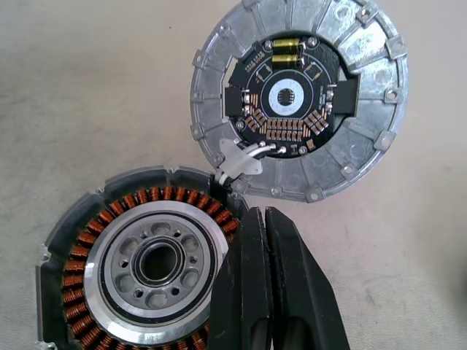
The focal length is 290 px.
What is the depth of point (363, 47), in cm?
10.0
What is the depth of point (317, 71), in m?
0.11
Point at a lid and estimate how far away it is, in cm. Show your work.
Location: (299, 98)
Opposite edges: (190, 100), (405, 100)
Size in the image = 405 - 190 = 215 px
Physical size ≈ 8.1 cm
Distance from the camera = focal length * physical size / size in the image = 290 * 8.1 / 215 = 10.9 cm
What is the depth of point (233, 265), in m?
0.07
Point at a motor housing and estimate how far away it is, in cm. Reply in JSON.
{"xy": [125, 258], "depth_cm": 11.2}
